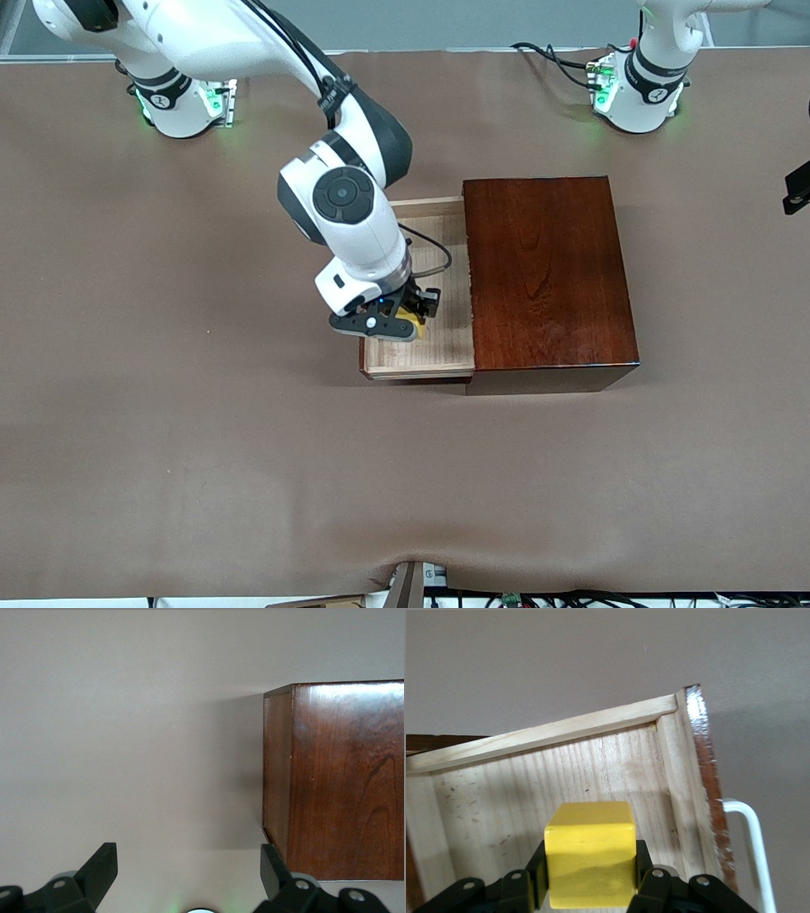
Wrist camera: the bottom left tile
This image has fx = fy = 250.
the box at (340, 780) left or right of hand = Right
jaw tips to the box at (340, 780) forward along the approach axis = 9 in
